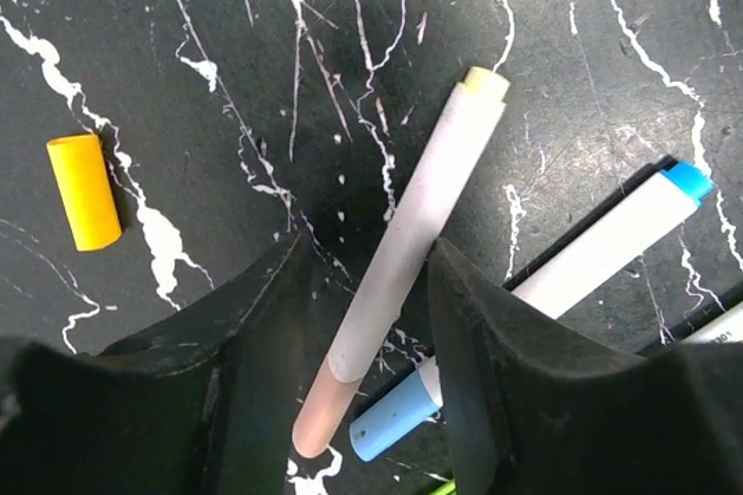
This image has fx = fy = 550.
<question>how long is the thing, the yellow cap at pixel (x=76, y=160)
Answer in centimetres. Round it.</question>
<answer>3 cm</answer>
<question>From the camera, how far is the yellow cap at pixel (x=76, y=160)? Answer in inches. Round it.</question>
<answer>6 in</answer>
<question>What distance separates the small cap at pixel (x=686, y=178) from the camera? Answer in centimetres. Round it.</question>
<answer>13 cm</answer>
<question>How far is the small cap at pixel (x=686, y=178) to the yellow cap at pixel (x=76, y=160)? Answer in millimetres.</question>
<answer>155 mm</answer>
